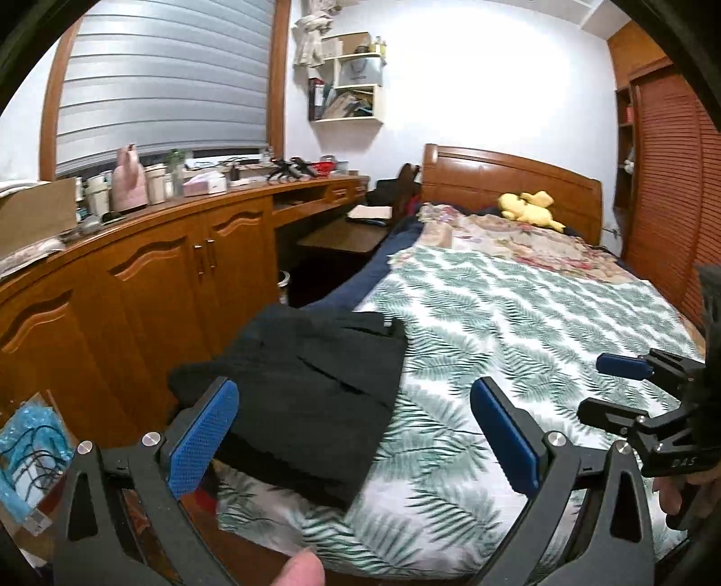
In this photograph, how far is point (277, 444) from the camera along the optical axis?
0.744 feet

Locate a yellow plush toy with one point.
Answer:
(532,208)

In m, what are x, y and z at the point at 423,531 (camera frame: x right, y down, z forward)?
(0.068, 0.213, 0.192)

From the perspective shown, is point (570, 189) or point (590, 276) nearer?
point (590, 276)

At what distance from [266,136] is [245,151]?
0.668ft

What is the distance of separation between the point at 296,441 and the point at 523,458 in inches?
8.44

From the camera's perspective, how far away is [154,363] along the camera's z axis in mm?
620

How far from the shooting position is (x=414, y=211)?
1512 mm

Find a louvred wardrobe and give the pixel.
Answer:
[667, 180]

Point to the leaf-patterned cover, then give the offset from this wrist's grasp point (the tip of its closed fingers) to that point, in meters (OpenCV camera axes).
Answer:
[518, 316], offset (0.387, -0.009, 0.433)

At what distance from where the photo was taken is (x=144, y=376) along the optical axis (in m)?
0.591

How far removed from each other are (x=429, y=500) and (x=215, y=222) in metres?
0.845

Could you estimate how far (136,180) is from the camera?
613 millimetres

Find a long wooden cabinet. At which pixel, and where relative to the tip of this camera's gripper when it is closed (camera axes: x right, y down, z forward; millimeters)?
(149, 280), offset (-515, -98, 440)

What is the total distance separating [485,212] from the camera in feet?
4.883

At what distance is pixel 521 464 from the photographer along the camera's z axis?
0.066m

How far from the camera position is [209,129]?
3.369 feet

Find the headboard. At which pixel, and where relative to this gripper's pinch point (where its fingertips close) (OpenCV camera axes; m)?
[509, 176], offset (1.062, -0.900, 1.382)

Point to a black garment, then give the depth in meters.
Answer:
[311,374], 0.311 meters

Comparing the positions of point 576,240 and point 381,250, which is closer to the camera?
point 381,250

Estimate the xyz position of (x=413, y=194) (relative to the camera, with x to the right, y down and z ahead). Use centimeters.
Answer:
(38.1, -67.8, 159.8)

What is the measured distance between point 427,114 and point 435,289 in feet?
5.381

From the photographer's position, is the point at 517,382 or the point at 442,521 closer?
the point at 442,521
